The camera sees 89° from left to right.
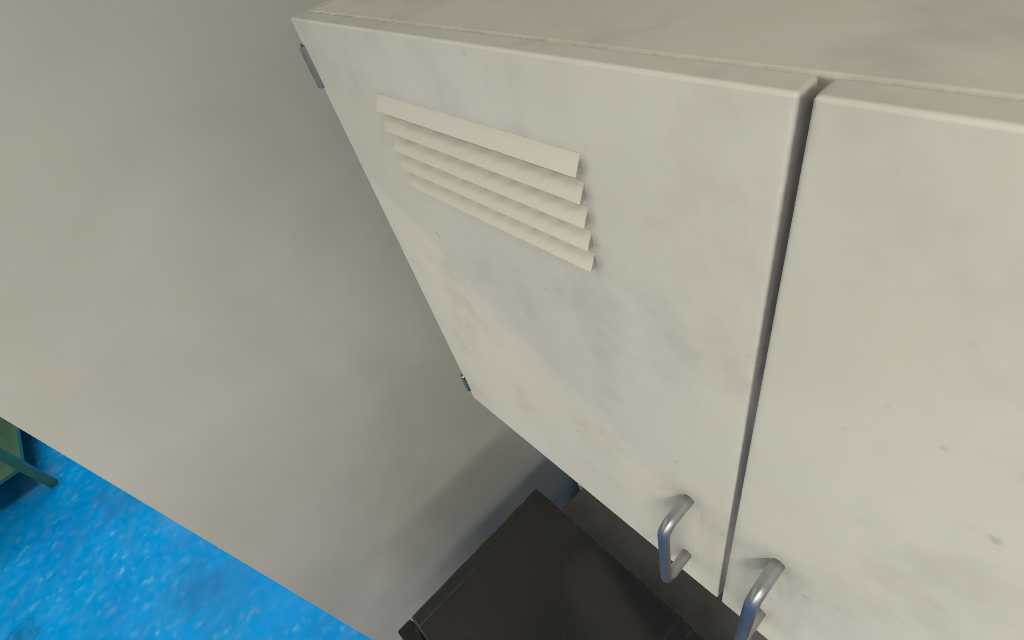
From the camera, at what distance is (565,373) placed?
449mm

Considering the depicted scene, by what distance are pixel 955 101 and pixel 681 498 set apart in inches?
13.60

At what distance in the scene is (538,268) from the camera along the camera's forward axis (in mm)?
365

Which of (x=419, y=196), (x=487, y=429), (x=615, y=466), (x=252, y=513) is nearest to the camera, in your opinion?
(x=419, y=196)

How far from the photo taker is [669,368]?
0.32 m

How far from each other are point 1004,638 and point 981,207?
9.30 inches

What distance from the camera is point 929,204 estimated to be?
0.510 ft

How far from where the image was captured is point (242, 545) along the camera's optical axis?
35.71 inches

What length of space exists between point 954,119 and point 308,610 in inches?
99.57

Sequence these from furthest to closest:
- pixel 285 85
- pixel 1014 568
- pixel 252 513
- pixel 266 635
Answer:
pixel 266 635
pixel 252 513
pixel 285 85
pixel 1014 568

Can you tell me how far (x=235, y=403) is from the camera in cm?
78.4

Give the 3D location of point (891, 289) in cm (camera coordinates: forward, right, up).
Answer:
(18.1, 13.2, 1.1)

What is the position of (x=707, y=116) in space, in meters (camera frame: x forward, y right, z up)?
(0.192, 0.072, 0.075)

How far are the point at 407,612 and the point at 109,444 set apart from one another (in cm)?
94.7

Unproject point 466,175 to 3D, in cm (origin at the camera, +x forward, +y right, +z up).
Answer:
(34.8, -3.0, 9.6)

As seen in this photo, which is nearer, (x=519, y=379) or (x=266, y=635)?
(x=519, y=379)

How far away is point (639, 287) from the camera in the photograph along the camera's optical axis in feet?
0.95

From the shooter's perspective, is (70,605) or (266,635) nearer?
(266,635)

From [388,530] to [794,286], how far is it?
114.0 centimetres

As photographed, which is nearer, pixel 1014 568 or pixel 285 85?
pixel 1014 568

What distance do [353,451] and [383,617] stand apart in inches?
22.98

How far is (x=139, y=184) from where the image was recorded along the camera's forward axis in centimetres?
59.0

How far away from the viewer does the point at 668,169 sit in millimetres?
221
